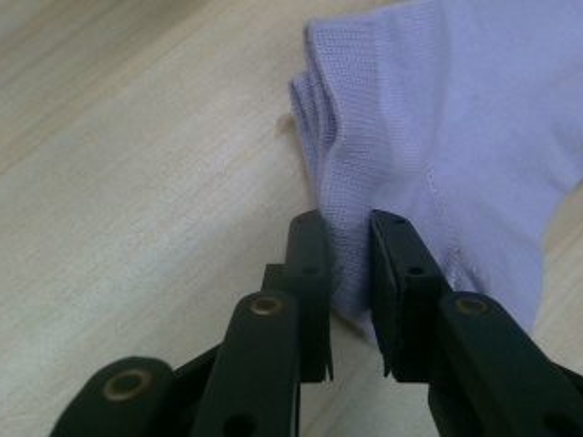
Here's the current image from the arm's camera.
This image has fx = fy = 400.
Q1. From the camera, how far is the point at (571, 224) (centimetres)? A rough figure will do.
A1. 13 centimetres

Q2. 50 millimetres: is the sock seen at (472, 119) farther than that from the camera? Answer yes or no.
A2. yes

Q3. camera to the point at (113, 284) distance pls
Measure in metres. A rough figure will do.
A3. 0.11 metres

